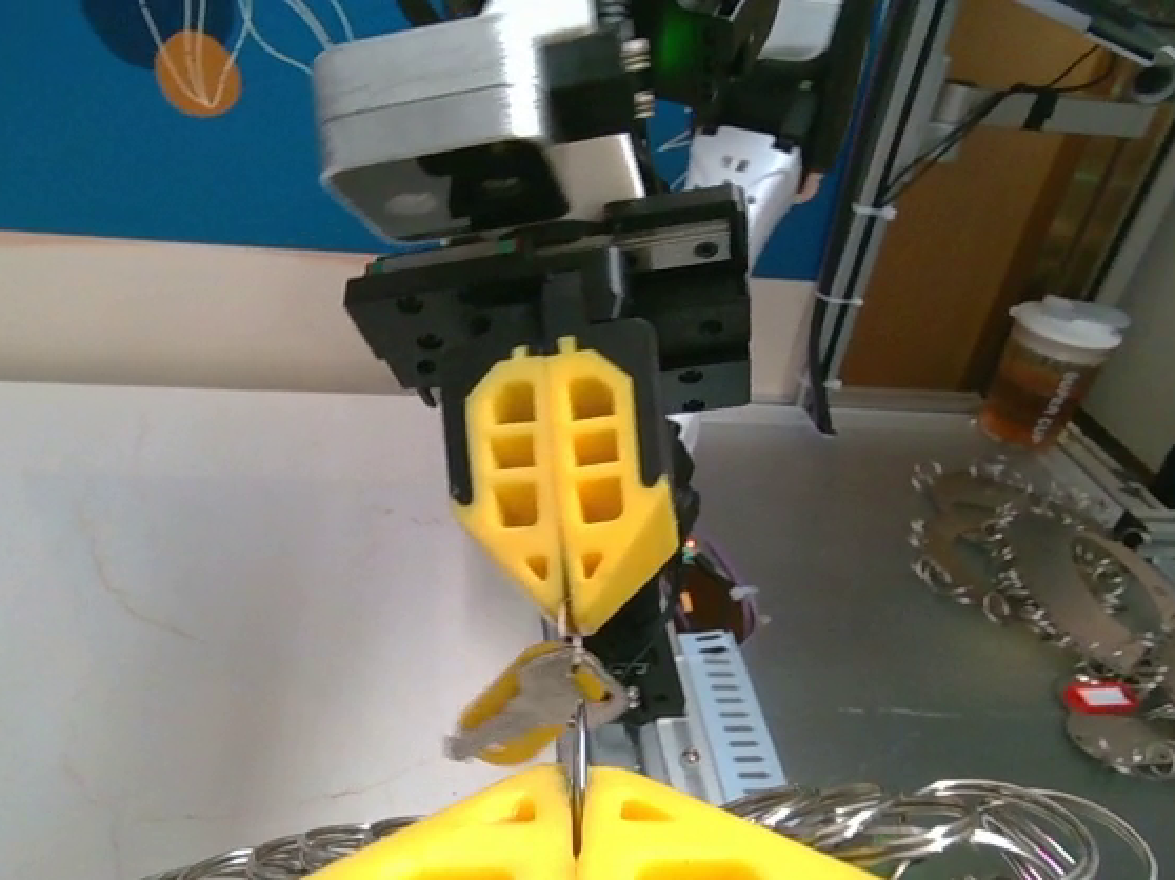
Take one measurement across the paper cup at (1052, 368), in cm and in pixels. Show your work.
True size: about 14.0 cm
Endpoints: (1030, 445), (1073, 302)
Size in pixels = sqrt((1073 - 1030)^2 + (445 - 302)^2) = 149 px
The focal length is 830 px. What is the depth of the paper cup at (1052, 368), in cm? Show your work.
Depth = focal length * true size / size in pixels = 830 * 14.0 / 149 = 78.0 cm
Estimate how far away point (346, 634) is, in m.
0.533
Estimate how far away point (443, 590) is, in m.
0.574
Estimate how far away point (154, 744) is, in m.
0.454
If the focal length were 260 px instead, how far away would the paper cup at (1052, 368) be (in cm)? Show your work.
Depth = focal length * true size / size in pixels = 260 * 14.0 / 149 = 24.4 cm
